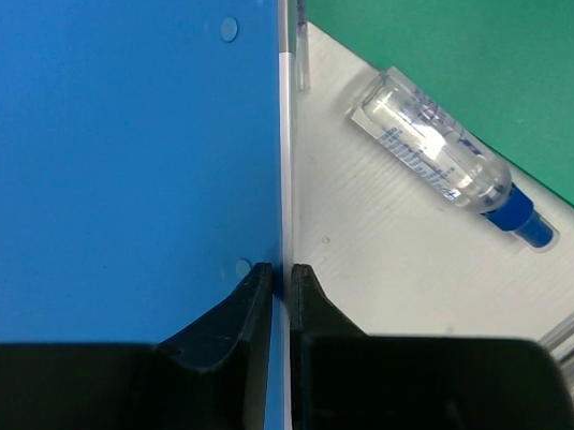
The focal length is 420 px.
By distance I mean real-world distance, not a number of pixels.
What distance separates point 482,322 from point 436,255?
55mm

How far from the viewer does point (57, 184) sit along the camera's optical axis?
0.177 metres

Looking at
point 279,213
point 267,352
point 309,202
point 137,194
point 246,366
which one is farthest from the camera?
point 309,202

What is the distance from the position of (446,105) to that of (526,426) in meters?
0.215

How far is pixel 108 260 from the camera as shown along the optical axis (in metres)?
0.176

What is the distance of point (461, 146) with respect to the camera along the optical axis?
20.6 cm

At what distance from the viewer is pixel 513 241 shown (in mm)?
240

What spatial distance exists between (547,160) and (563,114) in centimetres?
2.5

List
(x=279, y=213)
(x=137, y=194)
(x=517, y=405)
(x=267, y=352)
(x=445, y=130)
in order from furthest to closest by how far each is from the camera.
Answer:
(x=445, y=130) > (x=137, y=194) > (x=279, y=213) > (x=267, y=352) > (x=517, y=405)

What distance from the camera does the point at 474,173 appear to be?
8.18 inches

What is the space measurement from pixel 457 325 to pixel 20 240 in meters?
0.242

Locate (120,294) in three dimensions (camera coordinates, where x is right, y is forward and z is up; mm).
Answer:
(-71, 179, -34)

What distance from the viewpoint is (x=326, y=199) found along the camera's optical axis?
0.237 metres

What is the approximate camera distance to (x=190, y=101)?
0.151 m

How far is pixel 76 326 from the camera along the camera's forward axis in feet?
0.635

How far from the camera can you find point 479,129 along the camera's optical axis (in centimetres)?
22.1

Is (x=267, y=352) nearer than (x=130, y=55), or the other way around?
(x=267, y=352)

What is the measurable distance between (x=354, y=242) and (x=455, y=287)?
6.9cm

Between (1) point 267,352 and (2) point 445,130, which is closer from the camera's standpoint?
(1) point 267,352

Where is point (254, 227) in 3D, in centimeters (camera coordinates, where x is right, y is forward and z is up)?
(-1.1, 14.8, -0.5)

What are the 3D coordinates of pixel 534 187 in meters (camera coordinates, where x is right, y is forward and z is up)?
(0.139, 0.230, 0.016)

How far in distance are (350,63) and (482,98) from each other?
0.235 ft
